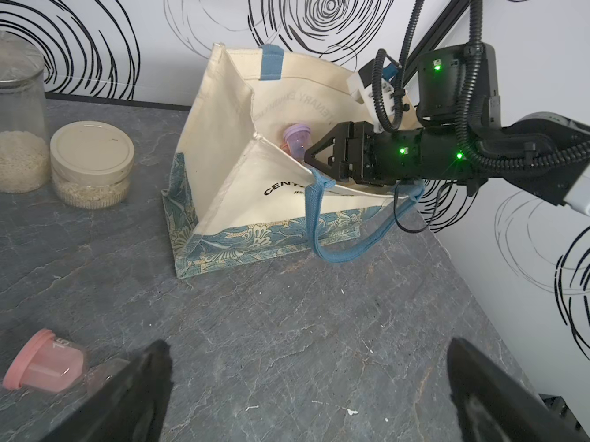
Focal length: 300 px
Query: Within the frame, could more equal-width items be lined up side by side to the left of the pink hourglass at (42, 364) than to its right?
Result: no
Query: Sweeping your eyes across from the right edge, would the pink hourglass at (42, 364) be seen after or before the midpoint?
Result: after
